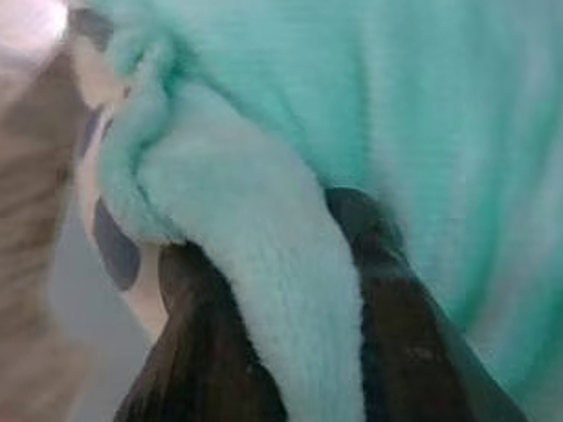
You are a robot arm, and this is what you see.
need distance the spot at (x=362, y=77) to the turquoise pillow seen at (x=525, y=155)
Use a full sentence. The distance separating the spot at (x=362, y=77) and the turquoise pillow seen at (x=525, y=155) is roughly 2.6 cm.
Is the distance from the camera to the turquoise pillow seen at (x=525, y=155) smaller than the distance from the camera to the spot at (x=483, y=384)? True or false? false
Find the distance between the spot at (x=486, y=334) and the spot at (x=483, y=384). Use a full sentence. The real-world distance between the spot at (x=486, y=334) and the spot at (x=483, y=384) is approximately 3.4 cm.
